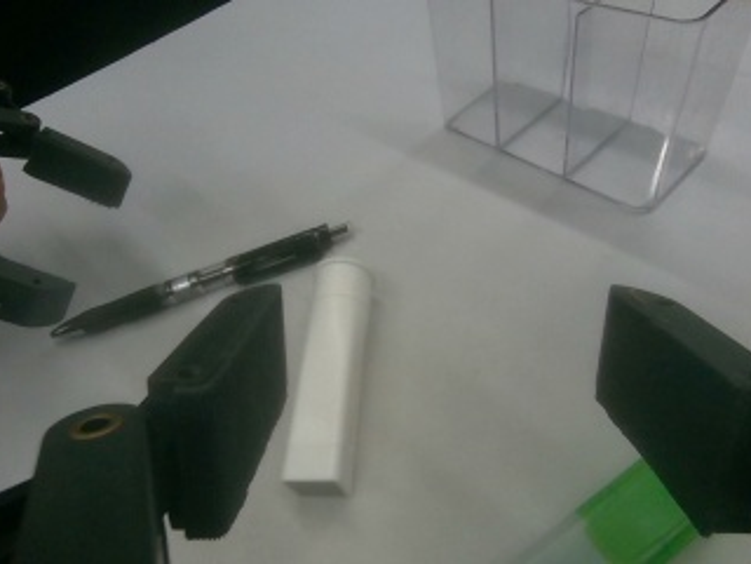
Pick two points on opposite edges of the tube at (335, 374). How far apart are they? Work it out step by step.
Real span ~ 2.2 cm
Edges: (301, 369), (362, 378)
Span in the image = sqrt((362 - 301)**2 + (378 - 369)**2) = 62 px
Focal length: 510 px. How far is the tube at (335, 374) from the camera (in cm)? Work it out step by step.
Depth = focal length * real span / span in the image = 510 * 2.2 / 62 = 18.1 cm
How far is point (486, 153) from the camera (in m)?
0.276
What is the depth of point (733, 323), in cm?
19.0
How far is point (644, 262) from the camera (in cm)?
21.4
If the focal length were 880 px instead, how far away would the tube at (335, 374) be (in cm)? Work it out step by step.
Depth = focal length * real span / span in the image = 880 * 2.2 / 62 = 31.2 cm
